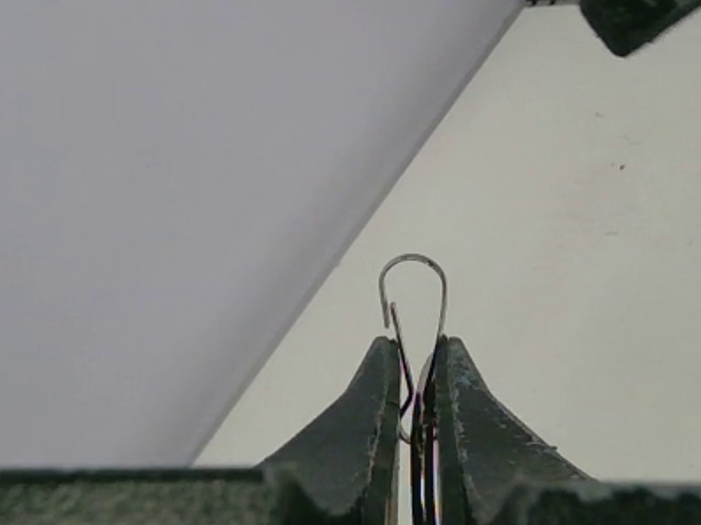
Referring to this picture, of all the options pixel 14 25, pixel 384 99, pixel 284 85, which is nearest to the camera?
pixel 14 25

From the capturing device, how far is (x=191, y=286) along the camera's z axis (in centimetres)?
70.2

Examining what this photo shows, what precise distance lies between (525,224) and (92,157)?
0.39 meters

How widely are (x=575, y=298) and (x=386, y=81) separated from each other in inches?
14.41

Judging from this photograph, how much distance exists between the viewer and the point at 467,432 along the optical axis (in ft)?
0.30

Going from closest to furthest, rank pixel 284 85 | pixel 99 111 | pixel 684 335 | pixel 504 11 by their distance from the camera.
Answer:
pixel 684 335
pixel 99 111
pixel 284 85
pixel 504 11

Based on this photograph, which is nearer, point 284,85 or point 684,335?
point 684,335

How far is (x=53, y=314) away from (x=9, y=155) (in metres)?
0.14

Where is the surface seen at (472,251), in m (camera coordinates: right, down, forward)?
(0.116, -0.011, 0.646)

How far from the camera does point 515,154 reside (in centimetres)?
68.9

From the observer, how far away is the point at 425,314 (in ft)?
2.08

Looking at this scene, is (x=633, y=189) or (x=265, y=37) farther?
(x=265, y=37)

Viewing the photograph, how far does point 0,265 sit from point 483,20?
60.1cm

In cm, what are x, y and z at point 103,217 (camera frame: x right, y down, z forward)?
(-21.8, -4.0, 64.0)

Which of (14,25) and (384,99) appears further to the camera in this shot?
(384,99)

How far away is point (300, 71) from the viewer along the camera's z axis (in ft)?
2.36

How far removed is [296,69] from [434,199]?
7.64 inches

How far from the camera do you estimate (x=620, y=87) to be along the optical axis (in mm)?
654

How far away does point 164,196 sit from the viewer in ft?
2.19

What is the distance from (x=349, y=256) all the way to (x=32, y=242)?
30.3 cm

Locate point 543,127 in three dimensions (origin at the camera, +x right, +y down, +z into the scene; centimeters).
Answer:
(19.7, -13.7, 68.7)

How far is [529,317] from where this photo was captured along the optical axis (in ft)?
1.83

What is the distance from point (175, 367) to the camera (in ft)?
2.34
